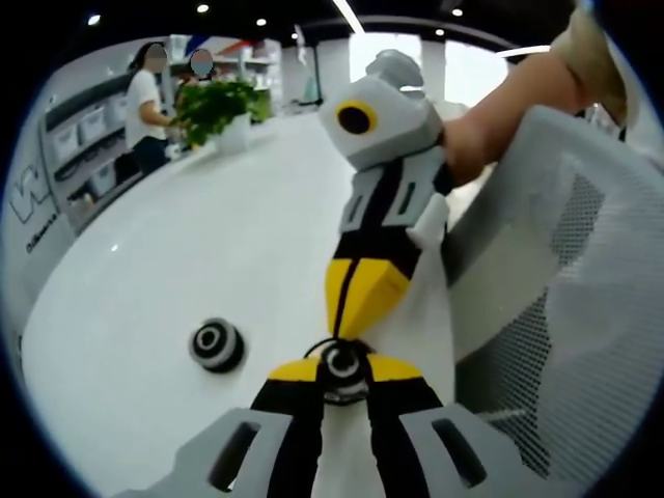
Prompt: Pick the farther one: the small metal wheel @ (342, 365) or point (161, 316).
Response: point (161, 316)

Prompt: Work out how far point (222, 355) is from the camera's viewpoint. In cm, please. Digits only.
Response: 13

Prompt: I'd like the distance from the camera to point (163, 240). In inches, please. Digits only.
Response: 11

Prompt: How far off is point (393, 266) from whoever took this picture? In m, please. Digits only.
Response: 0.11

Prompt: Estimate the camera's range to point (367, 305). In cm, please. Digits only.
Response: 11

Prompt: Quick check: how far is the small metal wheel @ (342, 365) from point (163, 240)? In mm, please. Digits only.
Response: 336

